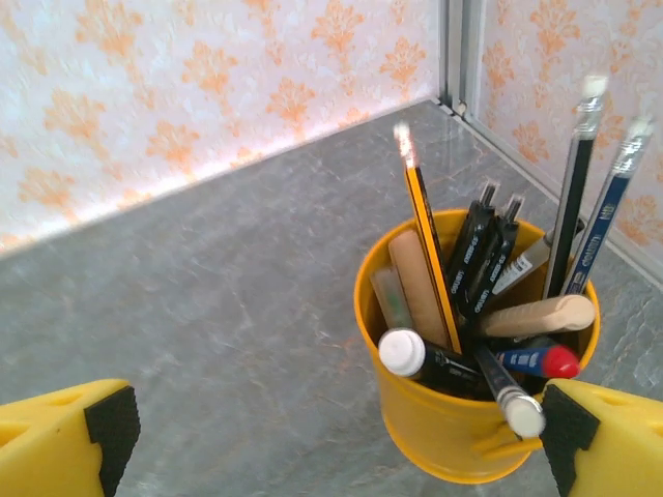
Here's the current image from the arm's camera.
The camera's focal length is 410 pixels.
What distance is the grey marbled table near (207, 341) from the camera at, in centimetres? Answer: 31.0cm
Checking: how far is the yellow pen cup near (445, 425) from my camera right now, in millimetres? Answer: 156mm
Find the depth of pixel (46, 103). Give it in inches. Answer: 15.1in
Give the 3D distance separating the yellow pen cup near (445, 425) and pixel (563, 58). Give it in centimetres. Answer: 34.2cm
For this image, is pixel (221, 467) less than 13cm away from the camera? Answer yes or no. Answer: no
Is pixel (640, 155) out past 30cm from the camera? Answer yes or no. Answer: no
